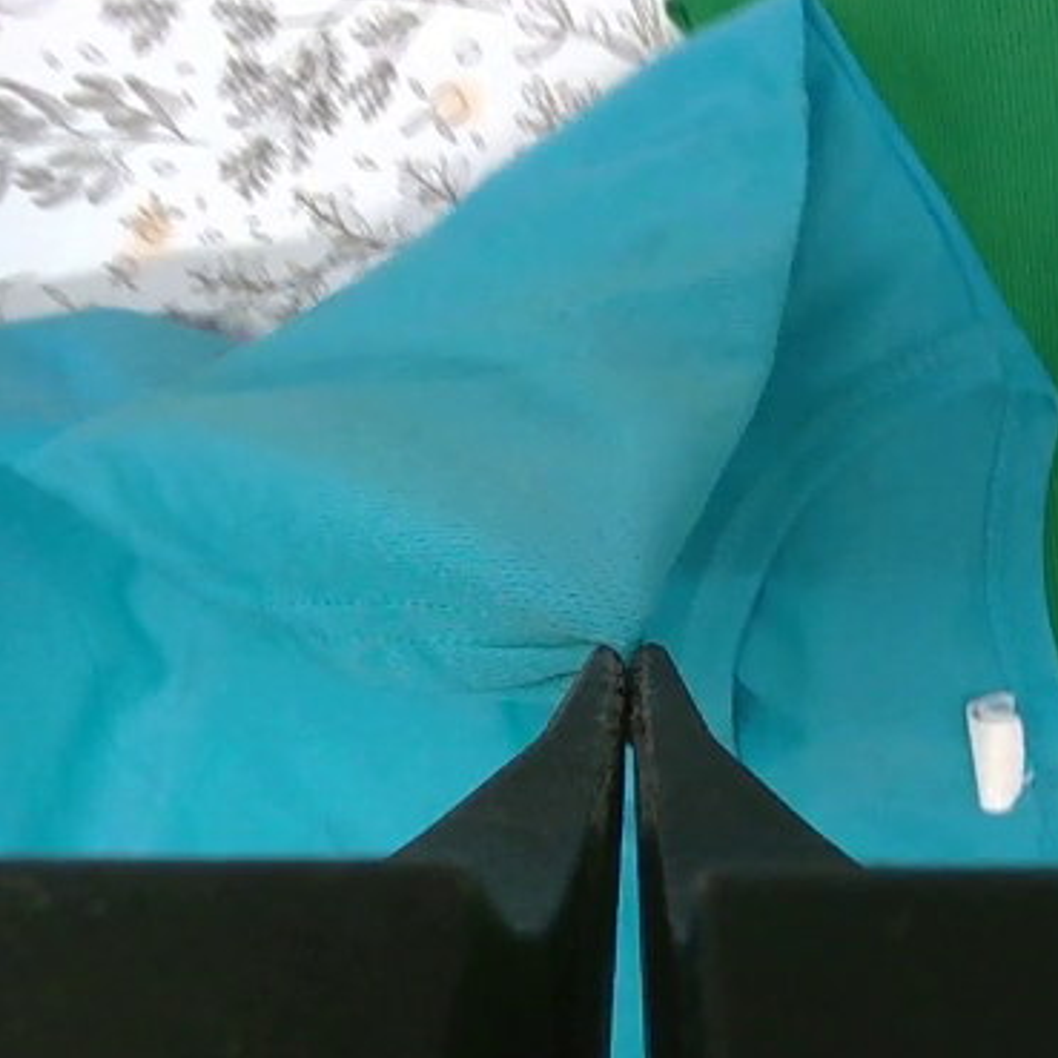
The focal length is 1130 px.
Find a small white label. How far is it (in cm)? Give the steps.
Pixel: (999, 744)
Edges: (990, 694), (1008, 810)
Size in pixels = sqrt((1008 - 990)**2 + (810 - 694)**2) = 117 px
True size ~ 2.9 cm
Depth = focal length * true size / size in pixels = 1130 * 2.9 / 117 = 28.0 cm
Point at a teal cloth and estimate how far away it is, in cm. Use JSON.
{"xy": [101, 583], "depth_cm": 34.2}
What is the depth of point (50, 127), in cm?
31.6
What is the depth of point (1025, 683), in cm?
26.1
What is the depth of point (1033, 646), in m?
0.26
